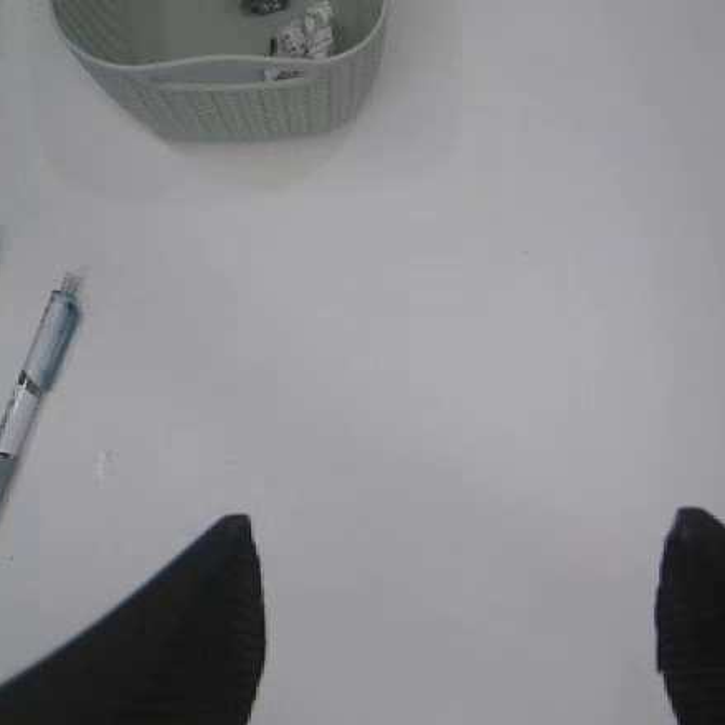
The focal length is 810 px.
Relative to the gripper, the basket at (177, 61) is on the left.
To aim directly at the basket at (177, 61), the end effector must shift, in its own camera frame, up.
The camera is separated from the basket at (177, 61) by 0.350 metres.
